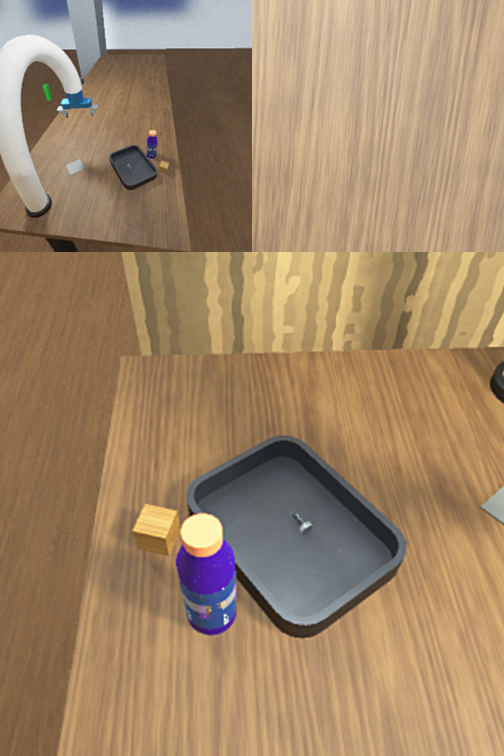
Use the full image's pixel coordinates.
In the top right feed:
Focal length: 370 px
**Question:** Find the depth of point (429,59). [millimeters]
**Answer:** Roughly 303 millimetres

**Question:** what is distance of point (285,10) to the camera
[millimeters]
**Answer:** Roughly 312 millimetres

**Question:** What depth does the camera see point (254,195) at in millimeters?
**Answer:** Roughly 335 millimetres

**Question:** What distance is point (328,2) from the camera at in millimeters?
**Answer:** Roughly 308 millimetres

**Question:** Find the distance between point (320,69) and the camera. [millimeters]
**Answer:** Roughly 315 millimetres

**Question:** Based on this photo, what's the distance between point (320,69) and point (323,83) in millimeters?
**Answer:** Roughly 11 millimetres

